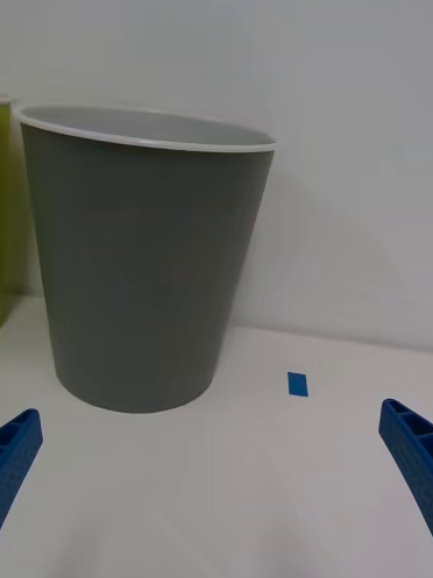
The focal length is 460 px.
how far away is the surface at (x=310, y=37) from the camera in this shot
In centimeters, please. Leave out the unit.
42.8
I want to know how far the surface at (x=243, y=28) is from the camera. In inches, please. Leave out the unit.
16.9
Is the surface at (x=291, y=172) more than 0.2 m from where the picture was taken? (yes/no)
yes
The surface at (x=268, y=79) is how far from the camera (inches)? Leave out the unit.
17.5
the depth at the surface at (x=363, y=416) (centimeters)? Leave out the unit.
42.6
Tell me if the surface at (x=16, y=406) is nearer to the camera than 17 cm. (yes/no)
no
